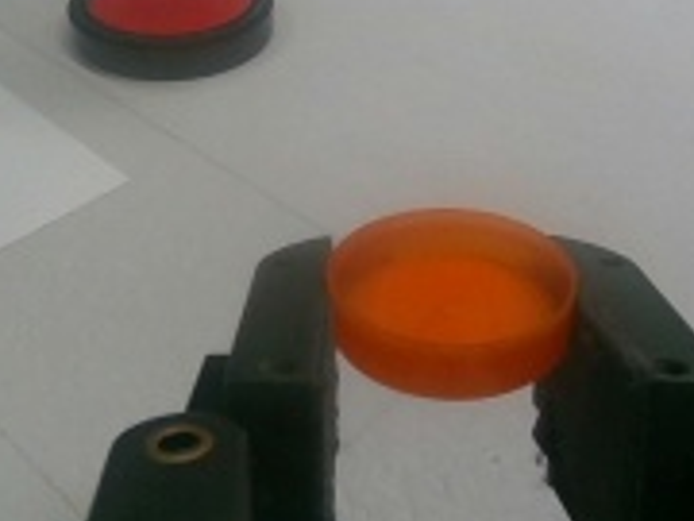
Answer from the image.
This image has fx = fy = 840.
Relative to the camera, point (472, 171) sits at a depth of 0.242 m.
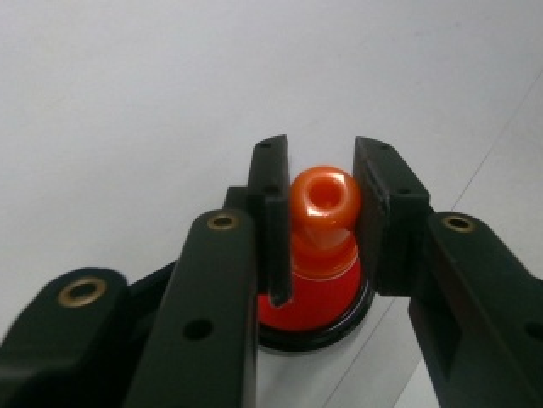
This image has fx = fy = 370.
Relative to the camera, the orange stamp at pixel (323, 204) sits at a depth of 0.097 m.
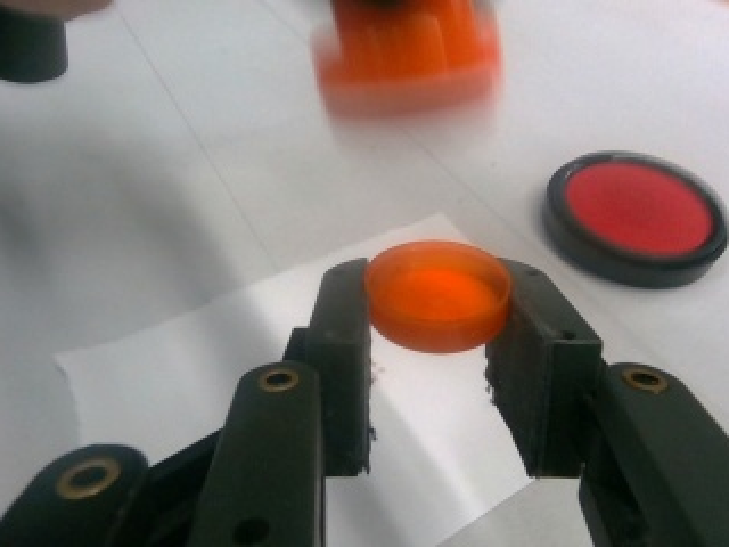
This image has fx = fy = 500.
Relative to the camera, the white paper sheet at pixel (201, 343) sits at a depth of 0.168 m.
